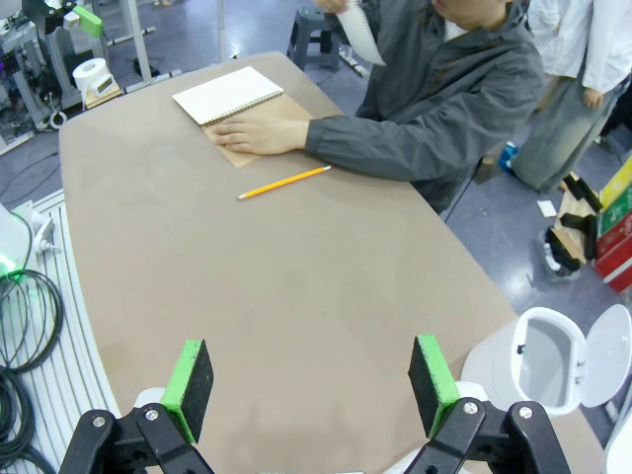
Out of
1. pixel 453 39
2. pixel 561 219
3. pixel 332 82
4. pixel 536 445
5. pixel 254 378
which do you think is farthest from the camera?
pixel 332 82

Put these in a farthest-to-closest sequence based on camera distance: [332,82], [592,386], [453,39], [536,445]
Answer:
[332,82] > [453,39] > [592,386] > [536,445]

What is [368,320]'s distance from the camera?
502mm

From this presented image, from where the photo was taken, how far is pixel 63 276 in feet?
2.054

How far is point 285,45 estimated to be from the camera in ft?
8.233

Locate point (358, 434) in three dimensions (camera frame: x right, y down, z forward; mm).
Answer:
(56, 241, 418)

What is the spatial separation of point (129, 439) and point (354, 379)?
1.341ft

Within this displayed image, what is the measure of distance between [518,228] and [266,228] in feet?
5.689

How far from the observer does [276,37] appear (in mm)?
2578

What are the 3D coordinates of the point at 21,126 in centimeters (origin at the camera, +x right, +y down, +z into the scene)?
(-207.0, -84.5, 179.2)

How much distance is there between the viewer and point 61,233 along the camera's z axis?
673 mm

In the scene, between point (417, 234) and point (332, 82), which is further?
point (332, 82)

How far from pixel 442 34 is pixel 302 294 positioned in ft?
1.752

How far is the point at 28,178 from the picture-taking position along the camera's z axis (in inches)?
64.82

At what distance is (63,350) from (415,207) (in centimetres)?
71.8

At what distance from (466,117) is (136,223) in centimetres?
58.9

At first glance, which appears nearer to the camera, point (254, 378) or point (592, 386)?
point (592, 386)

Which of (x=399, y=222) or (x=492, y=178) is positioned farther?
(x=492, y=178)

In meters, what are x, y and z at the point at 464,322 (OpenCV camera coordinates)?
(0.230, 0.116, 0.513)

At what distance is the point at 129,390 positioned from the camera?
0.411m

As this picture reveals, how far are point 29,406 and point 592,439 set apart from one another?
3.304 ft

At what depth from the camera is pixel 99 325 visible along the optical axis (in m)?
0.452

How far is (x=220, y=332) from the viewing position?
18.56 inches
